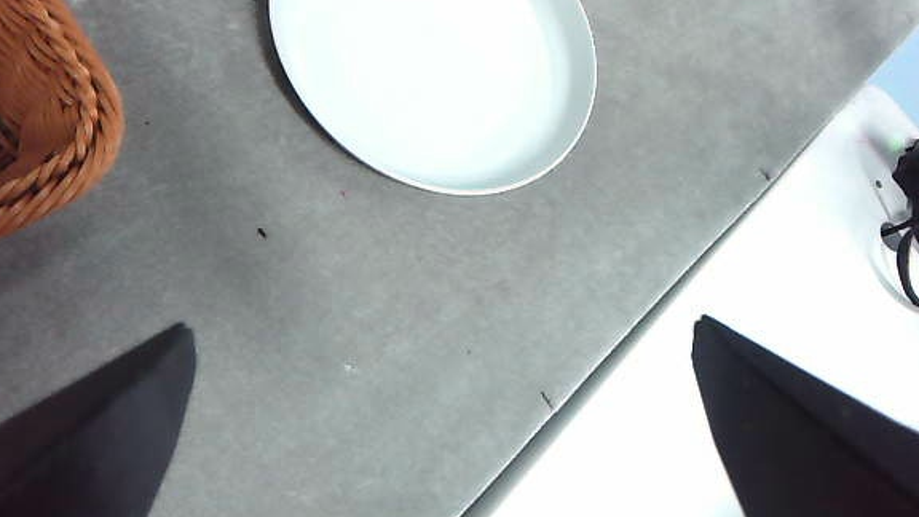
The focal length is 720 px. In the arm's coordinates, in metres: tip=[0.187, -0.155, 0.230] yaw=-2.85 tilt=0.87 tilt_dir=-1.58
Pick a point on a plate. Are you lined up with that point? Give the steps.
Plate: pixel (431, 29)
Spot straight below the gripper: (280, 448)
Error right in the image ≈ 0.059 m
Error up in the image ≈ 0.217 m
Image right, in the arm's axes = (cos(yaw), sin(yaw)) = (cos(-2.85), sin(-2.85)) = (-0.958, -0.287)
Image up, in the arm's axes = (-sin(yaw), cos(yaw)) = (0.287, -0.958)
Move = error right * image right + error up * image up = 0.059 * (-0.958, -0.287) + 0.217 * (0.287, -0.958) = (0.006, -0.225) m
Target = tip + move = (0.187, -0.155) + (0.006, -0.225) = (0.193, -0.380) m
Length of the move = sqrt(0.006^2 + (-0.225)^2) = 0.225 m
Lined up (within 0.02 m)? 0.225 >= 0.02, so no
